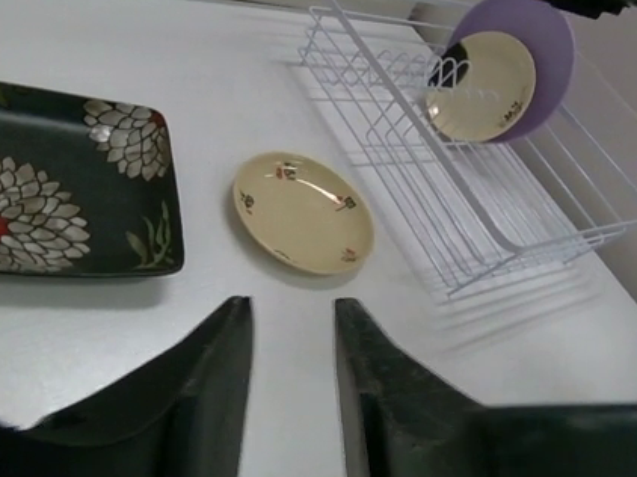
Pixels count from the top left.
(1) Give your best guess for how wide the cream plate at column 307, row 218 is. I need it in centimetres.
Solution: Somewhere near 15 centimetres.
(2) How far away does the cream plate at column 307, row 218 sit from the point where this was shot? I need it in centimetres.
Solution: 59 centimetres from the camera.
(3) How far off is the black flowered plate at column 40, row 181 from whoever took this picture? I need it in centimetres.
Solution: Estimated at 47 centimetres.
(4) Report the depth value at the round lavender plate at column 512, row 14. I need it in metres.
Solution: About 0.76 metres.
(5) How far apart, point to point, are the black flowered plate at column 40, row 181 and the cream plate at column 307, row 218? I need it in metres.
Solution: Roughly 0.24 metres in a straight line.
